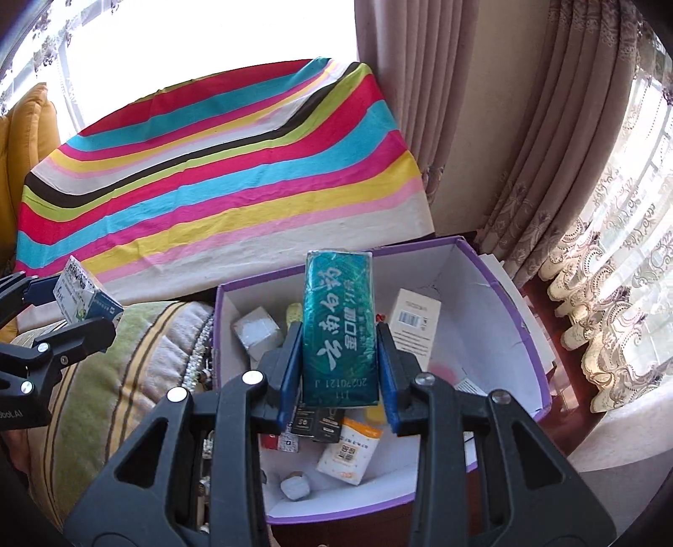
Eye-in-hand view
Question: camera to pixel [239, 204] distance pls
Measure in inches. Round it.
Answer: 14 in

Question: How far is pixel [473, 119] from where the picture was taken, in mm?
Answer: 596 mm

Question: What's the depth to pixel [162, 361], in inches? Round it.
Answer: 6 in

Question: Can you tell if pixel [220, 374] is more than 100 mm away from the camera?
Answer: Yes

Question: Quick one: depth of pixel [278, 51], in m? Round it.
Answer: 0.53 m

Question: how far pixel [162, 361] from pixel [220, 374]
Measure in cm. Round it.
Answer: 6 cm

